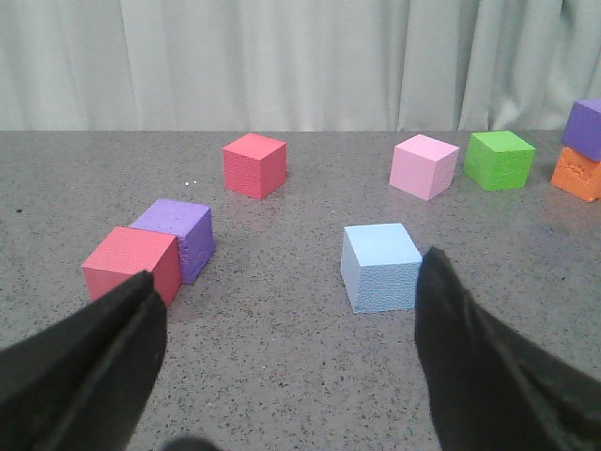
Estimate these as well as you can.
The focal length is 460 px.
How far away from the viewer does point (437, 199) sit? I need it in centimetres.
61.5 cm
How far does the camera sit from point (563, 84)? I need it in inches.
31.2 in
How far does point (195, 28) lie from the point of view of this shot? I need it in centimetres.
70.5 cm
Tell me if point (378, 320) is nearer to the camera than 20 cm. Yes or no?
no
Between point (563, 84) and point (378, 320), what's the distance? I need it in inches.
24.0 in
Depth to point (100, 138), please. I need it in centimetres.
75.5 cm
